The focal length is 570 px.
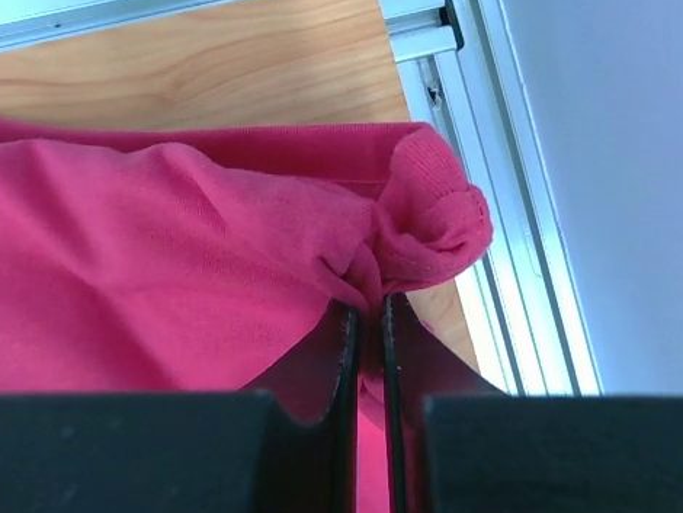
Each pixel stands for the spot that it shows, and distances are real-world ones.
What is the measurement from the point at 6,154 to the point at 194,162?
0.059 metres

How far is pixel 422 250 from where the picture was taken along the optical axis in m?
0.134

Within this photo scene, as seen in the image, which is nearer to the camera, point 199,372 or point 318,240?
point 318,240

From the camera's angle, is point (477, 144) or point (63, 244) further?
point (477, 144)

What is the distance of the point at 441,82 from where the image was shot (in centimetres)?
23.8

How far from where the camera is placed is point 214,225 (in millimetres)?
158

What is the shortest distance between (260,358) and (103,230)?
5.8 centimetres

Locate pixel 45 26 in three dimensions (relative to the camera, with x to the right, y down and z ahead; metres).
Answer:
(-0.108, -0.084, 0.207)

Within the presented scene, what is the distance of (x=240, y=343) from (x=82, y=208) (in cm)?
6.0

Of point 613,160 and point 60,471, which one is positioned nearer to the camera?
point 60,471

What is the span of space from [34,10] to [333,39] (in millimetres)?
109

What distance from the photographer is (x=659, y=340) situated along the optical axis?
0.201m

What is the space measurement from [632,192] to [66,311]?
0.189 meters

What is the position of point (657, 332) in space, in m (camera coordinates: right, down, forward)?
(0.116, 0.028, 0.200)

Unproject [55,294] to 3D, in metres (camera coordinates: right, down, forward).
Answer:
(-0.084, 0.011, 0.171)

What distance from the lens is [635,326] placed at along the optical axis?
8.39 inches

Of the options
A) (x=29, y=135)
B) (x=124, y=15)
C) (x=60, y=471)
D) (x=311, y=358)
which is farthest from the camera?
(x=124, y=15)

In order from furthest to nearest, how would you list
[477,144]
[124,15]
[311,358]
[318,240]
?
1. [477,144]
2. [124,15]
3. [318,240]
4. [311,358]

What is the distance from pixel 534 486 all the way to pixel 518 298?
236 millimetres

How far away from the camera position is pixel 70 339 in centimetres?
17.2

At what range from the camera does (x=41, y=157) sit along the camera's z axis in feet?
0.547

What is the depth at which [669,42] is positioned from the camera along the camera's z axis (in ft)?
0.507

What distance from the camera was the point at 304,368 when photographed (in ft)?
0.307
